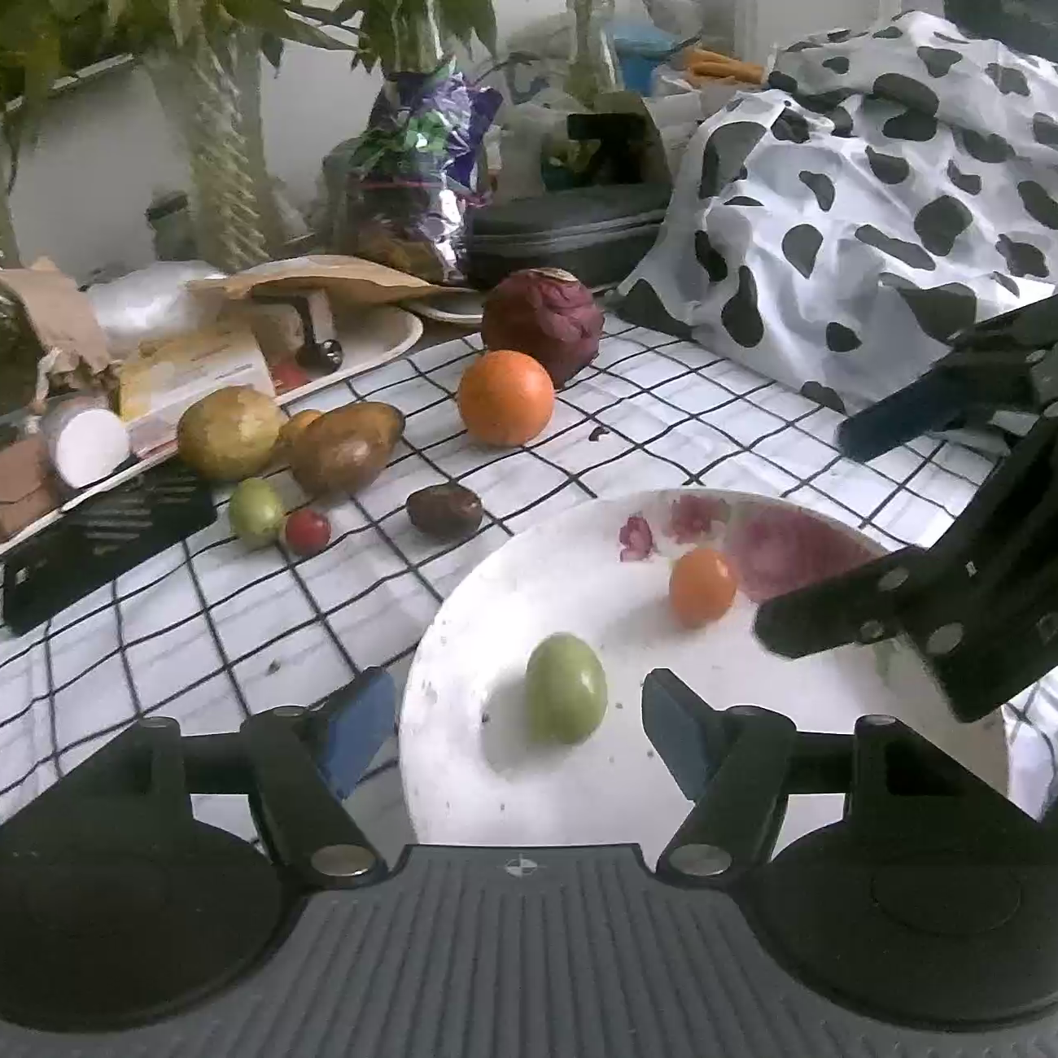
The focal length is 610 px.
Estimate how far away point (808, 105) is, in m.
0.470
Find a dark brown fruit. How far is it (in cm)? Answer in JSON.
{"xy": [444, 511], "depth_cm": 26.8}
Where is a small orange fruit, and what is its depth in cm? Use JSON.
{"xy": [701, 586], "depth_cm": 21.3}
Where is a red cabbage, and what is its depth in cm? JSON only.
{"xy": [542, 323], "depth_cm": 34.0}
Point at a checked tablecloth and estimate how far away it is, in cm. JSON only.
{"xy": [117, 651], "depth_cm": 23.4}
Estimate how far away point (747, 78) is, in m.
0.597
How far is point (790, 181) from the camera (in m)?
0.409
